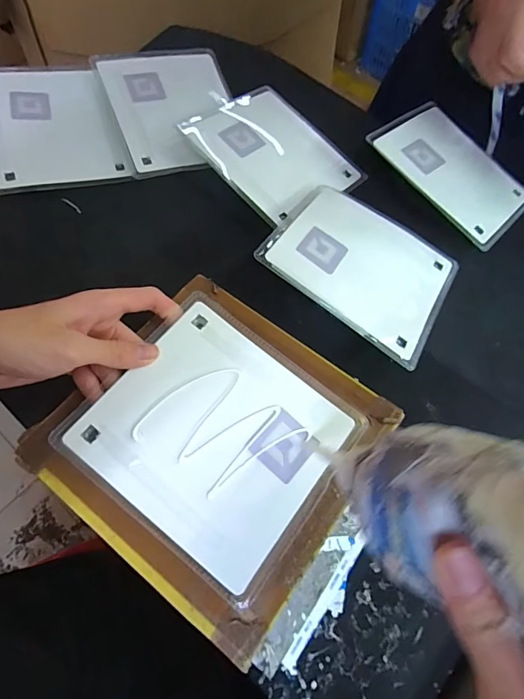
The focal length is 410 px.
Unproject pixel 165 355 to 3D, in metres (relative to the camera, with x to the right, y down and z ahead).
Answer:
(-0.073, 0.004, 0.311)

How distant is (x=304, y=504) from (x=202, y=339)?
144mm

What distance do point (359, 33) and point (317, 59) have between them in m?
1.05

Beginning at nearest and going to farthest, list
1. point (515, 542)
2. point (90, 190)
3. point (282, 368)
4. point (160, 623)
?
point (515, 542)
point (282, 368)
point (160, 623)
point (90, 190)

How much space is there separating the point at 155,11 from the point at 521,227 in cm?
61.5

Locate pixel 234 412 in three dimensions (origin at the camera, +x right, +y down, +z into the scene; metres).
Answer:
(-0.020, 0.046, 0.300)

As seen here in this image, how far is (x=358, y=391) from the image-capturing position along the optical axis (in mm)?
324

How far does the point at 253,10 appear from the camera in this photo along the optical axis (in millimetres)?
644

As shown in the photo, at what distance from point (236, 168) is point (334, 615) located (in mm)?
419

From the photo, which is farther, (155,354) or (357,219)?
(357,219)

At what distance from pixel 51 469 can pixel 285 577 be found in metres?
0.18

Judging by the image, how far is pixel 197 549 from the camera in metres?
0.26

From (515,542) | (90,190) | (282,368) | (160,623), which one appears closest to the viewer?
(515,542)

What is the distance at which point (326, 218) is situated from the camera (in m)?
0.40

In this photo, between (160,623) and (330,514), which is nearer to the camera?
(330,514)

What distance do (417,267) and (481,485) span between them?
311 millimetres

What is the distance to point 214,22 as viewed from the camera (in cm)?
65.5

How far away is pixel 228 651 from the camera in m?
0.24

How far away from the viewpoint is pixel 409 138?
449 millimetres

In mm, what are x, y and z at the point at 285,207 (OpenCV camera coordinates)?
(24, -150, 430)

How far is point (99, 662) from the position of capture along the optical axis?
0.37m

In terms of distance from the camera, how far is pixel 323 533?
0.27 meters
